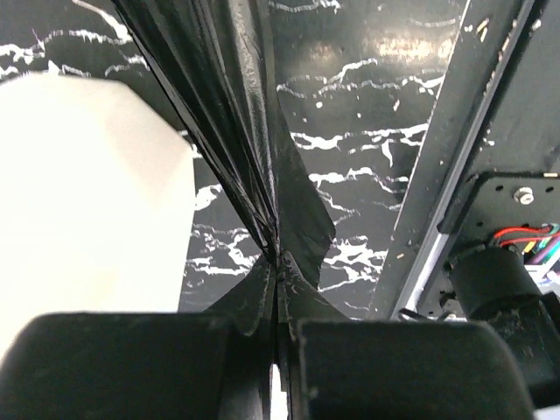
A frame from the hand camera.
Relative to the camera, the surface at <535, 371> sits at a depth of 21cm.
The range from the camera to the surface at <360, 228> is 32cm.
The actual distance between the surface at <414, 228> and the surface at <360, 228> is close to 5cm.
